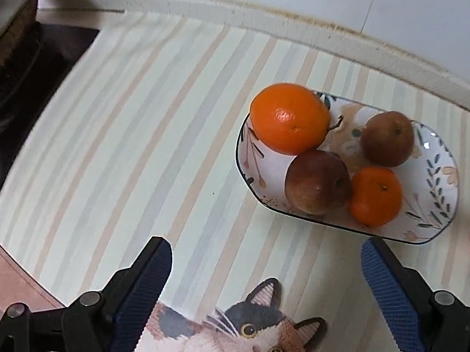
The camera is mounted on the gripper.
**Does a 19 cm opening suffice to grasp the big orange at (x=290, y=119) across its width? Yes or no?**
yes

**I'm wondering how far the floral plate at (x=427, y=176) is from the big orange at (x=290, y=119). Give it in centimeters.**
19.3

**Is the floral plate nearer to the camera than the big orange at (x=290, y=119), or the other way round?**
big orange

